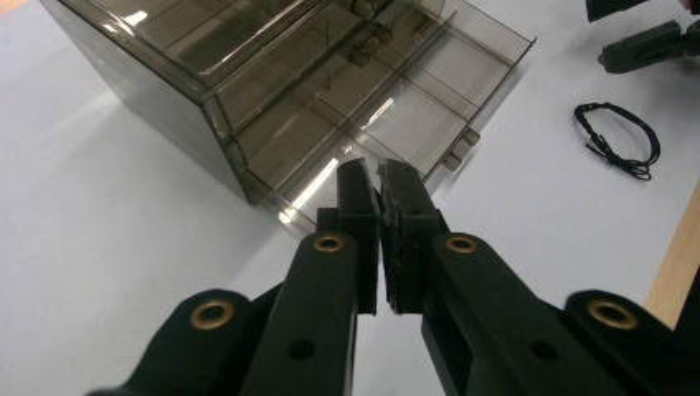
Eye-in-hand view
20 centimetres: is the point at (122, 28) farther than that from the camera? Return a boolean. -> False
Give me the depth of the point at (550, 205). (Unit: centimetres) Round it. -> Around 25 centimetres.
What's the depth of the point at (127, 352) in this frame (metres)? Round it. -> 0.20 metres.
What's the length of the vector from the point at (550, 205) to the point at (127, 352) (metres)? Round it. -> roughly 0.28 metres
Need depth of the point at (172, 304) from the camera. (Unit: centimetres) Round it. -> Close to 21 centimetres.
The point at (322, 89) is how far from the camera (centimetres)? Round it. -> Its depth is about 22 centimetres.
